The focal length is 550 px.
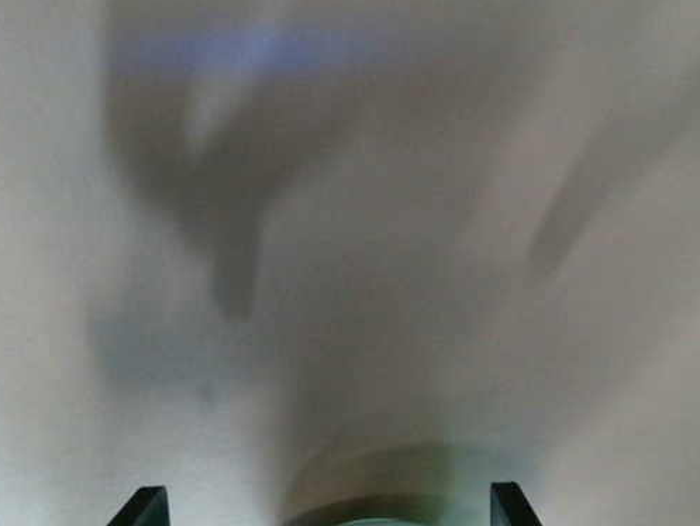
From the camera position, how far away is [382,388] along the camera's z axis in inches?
7.87

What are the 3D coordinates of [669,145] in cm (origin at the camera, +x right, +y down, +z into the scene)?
(8.7, -3.2, 14.6)

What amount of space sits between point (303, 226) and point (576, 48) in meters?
0.08

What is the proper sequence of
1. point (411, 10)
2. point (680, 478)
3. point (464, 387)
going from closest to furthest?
point (411, 10) → point (464, 387) → point (680, 478)

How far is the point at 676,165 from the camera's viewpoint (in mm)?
150

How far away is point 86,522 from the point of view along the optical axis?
24.2cm

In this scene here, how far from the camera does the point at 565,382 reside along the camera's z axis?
206 mm

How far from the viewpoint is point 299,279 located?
0.544 ft

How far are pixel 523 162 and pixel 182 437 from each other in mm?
159

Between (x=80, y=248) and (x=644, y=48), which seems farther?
(x=80, y=248)

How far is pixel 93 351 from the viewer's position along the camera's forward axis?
17.8cm

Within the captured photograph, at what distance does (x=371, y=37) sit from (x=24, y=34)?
0.242 feet

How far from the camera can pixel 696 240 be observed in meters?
0.17

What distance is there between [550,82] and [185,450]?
0.18 meters

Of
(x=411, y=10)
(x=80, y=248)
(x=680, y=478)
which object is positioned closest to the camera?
(x=411, y=10)

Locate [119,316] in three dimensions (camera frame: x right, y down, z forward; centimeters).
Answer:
(-7.1, 1.7, 16.9)

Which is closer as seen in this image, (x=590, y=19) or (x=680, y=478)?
(x=590, y=19)

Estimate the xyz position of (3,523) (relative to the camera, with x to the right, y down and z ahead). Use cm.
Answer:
(-15.2, 11.4, 23.6)

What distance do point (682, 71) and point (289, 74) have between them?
9.6 centimetres

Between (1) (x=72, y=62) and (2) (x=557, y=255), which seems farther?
(2) (x=557, y=255)

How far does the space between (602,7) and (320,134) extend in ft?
0.23

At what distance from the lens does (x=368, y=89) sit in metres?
0.13

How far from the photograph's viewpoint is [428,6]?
121 millimetres
